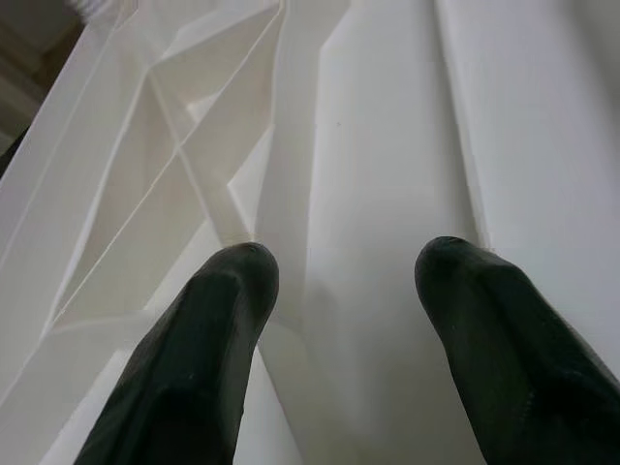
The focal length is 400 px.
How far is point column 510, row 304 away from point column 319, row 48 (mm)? 187 mm.
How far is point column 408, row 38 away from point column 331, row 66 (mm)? 40 mm.
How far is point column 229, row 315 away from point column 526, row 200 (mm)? 101 mm.
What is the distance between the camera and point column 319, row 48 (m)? 0.213 m.
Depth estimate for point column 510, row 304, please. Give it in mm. 66 mm.
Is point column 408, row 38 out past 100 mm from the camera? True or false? True.
